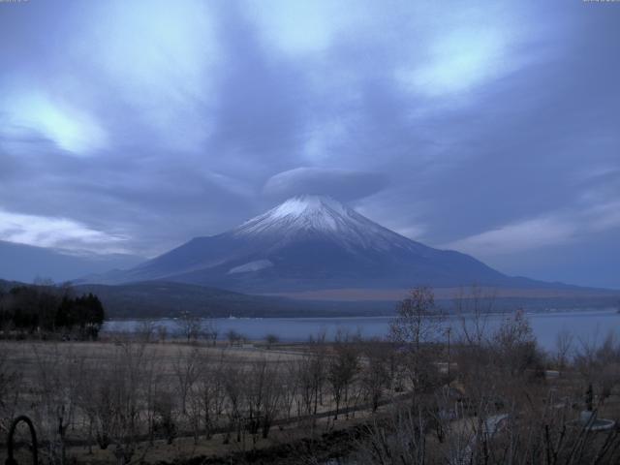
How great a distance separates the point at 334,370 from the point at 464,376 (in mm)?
11722

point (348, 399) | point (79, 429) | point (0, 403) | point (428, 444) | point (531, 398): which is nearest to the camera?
point (531, 398)

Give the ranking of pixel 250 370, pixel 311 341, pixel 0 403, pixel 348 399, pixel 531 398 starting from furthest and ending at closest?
pixel 311 341 → pixel 348 399 → pixel 250 370 → pixel 0 403 → pixel 531 398

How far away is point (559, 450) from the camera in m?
7.09

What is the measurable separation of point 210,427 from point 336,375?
9.69m

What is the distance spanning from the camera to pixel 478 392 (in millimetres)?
12484

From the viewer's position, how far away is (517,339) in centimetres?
3019

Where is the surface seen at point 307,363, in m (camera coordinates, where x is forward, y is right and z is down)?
(30.67, -0.11, 6.19)

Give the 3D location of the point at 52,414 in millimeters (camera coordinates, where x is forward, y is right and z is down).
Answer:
(17016, -6726, 4750)

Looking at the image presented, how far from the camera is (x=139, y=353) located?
22.5 metres

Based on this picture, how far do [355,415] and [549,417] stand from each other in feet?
73.0

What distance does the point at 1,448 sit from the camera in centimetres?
1962

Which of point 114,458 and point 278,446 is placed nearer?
point 114,458

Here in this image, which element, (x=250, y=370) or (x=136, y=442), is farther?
(x=250, y=370)

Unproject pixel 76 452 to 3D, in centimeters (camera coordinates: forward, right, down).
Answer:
(2027, -729, 686)

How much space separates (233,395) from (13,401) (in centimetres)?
763

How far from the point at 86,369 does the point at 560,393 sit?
1531 centimetres

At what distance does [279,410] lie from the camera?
26344 millimetres

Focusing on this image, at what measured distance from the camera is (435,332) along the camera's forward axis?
34.5m

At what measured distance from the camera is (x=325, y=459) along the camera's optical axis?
22766 mm

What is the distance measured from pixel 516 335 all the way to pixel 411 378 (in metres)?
5.27

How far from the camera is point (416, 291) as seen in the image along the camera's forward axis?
103ft

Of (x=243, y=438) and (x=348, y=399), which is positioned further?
(x=348, y=399)
